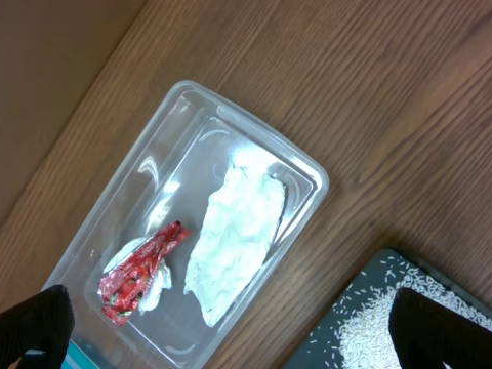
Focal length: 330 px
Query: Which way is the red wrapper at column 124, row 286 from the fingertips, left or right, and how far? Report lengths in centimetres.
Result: 12.9 centimetres left
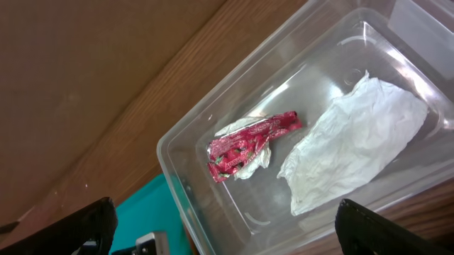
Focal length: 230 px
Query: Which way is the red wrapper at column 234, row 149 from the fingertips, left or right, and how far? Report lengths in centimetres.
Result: 1.2 centimetres right
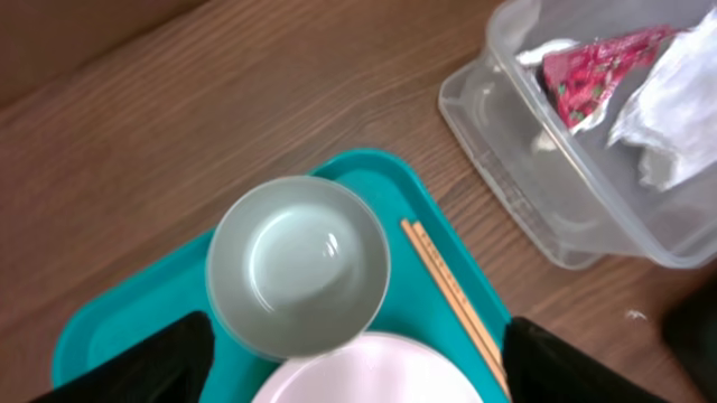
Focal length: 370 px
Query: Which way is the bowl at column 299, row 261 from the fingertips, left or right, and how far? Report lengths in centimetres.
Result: 4.6 centimetres left
